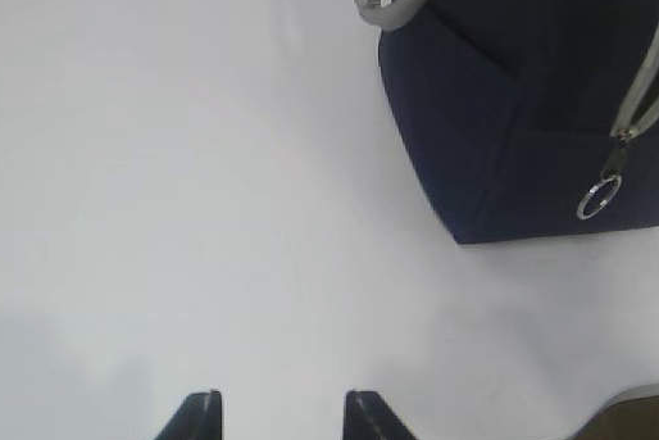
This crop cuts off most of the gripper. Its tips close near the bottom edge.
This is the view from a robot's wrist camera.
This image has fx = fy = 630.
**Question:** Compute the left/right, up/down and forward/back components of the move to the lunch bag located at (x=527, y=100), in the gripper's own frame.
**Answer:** right 12.7 cm, up 3.8 cm and forward 23.3 cm

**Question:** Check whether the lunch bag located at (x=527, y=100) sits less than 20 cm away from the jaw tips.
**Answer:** no

